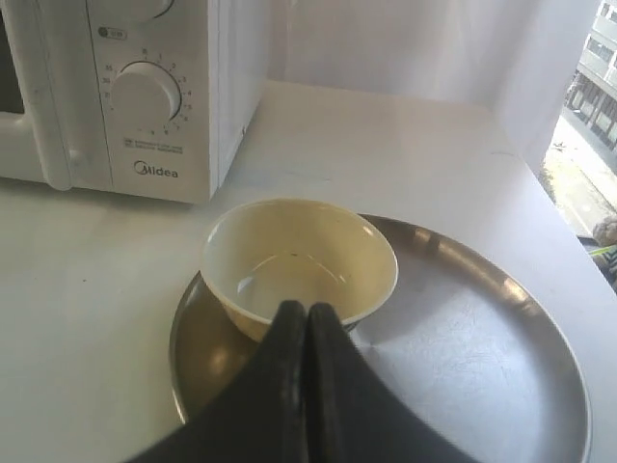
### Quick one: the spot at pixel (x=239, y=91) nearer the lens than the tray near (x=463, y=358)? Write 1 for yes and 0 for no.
0

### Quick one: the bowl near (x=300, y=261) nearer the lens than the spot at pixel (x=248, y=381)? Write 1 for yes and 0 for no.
0

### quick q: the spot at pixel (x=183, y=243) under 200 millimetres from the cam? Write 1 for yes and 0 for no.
0

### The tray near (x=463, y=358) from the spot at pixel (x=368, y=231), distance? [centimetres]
10.1 centimetres

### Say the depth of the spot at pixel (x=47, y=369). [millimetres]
277 millimetres

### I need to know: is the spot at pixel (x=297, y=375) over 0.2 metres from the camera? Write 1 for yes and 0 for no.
0

